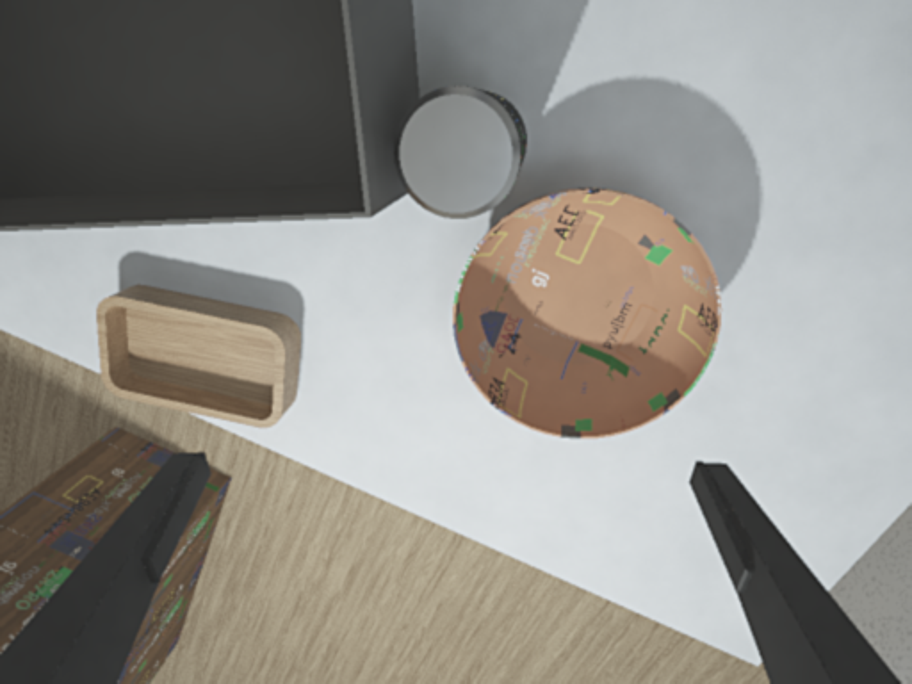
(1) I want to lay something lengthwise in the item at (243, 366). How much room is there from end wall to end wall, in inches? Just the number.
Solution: 5.5
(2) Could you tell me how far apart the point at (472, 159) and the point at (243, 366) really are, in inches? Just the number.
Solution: 11.6
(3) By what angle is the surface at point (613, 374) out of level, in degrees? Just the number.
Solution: 45
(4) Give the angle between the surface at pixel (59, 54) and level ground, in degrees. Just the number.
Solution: 0
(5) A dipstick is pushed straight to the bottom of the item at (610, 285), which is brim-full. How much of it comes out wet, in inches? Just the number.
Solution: 2.4
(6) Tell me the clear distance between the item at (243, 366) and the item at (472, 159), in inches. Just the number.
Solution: 6.8
